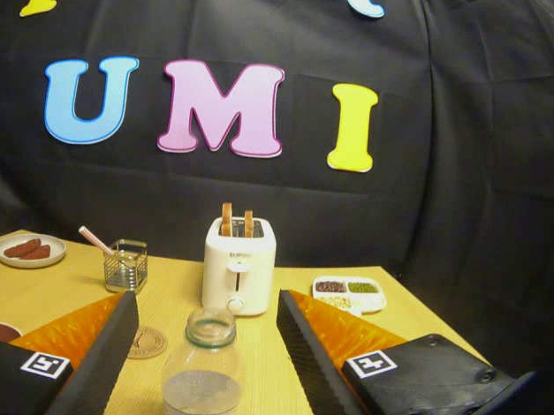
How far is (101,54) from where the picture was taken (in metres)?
0.634

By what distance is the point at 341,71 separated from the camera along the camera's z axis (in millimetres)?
759

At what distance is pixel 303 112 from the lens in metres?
0.760

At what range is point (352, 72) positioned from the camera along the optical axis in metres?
0.765

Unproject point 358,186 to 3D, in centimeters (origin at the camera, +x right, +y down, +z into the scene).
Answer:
(23.8, -6.3, 82.0)

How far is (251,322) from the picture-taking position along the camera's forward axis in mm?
450

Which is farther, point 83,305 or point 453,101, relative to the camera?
point 453,101

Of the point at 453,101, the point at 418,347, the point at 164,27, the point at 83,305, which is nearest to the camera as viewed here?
the point at 418,347

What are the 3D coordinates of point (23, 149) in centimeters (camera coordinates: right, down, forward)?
(-79.8, -19.4, 64.4)

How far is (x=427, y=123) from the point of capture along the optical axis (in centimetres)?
82.1

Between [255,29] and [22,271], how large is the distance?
0.958 meters

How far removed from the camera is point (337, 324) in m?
0.115

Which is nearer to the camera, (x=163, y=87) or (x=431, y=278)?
(x=163, y=87)

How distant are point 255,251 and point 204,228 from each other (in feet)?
1.200

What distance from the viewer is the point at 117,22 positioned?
2.044ft

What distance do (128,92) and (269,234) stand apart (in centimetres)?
60.5

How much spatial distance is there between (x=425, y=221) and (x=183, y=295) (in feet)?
2.468
